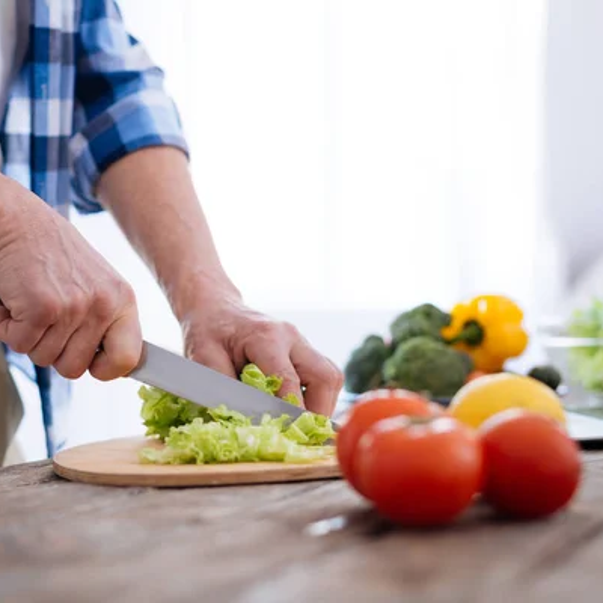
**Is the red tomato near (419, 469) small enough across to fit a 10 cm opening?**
Yep

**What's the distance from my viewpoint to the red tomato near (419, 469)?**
88.8 cm

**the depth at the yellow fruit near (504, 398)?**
109.2 cm

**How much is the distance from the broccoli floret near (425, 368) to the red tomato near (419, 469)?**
81.3 cm

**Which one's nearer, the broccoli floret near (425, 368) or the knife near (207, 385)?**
The knife

